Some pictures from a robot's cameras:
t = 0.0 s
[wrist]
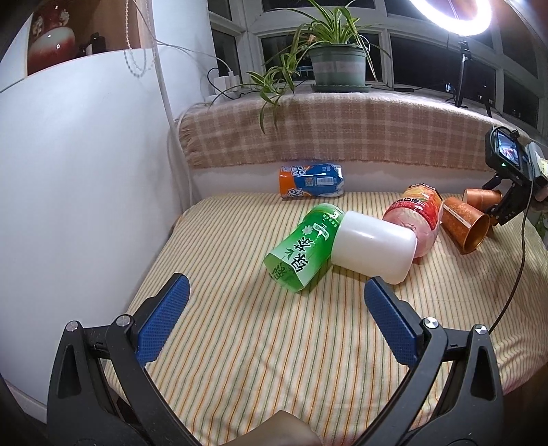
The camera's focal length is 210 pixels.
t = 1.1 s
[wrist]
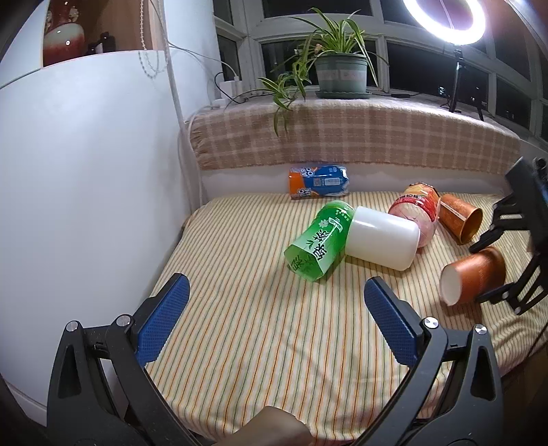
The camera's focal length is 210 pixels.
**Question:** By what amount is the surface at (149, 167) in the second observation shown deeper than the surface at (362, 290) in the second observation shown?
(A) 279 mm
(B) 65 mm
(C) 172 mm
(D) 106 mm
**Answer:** D

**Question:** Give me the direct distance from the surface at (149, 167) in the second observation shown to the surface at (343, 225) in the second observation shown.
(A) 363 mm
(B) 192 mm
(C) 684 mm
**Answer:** A

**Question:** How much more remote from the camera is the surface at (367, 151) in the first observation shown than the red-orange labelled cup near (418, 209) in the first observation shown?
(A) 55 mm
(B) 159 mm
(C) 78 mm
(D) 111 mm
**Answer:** B

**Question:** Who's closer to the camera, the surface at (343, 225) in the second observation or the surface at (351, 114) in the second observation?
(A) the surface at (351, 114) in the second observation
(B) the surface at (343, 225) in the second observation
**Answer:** B

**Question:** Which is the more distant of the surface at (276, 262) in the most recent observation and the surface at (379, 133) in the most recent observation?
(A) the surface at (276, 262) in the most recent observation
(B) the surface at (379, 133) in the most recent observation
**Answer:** B

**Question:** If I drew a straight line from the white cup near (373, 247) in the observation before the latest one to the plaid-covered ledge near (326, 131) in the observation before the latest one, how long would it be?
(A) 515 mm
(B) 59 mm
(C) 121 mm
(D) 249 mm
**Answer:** D

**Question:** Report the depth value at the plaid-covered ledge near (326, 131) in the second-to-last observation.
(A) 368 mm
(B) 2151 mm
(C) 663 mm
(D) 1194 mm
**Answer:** A

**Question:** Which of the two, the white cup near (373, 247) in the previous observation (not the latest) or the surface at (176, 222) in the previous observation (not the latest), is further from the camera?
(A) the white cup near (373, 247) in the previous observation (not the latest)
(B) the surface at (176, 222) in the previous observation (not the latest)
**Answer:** B

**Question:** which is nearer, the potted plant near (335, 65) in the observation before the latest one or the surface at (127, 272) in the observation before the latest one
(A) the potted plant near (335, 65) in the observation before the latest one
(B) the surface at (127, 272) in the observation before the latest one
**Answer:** B

